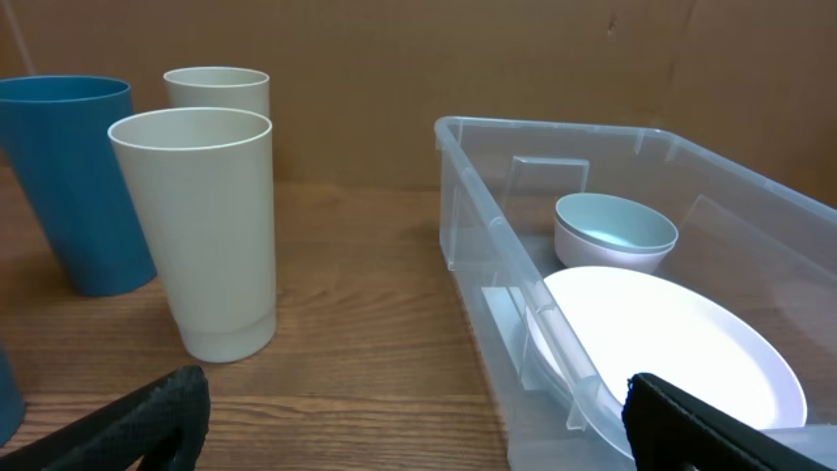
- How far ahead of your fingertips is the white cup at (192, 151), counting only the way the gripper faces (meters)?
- around 0.148 m
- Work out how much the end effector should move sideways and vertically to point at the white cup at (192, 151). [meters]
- left by 0.119 m / up by 0.015 m
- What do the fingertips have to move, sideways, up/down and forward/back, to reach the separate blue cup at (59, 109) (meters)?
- left by 0.238 m / up by 0.026 m / forward by 0.215 m
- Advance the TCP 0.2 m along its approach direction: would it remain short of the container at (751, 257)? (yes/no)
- yes
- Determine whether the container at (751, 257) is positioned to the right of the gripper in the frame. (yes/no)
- yes
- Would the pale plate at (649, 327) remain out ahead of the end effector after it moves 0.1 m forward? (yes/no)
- yes
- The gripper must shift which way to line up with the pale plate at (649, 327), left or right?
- right
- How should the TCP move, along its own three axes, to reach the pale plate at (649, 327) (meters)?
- right by 0.190 m / down by 0.150 m / forward by 0.211 m
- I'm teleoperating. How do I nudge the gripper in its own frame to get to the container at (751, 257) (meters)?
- right by 0.295 m / down by 0.109 m / forward by 0.259 m
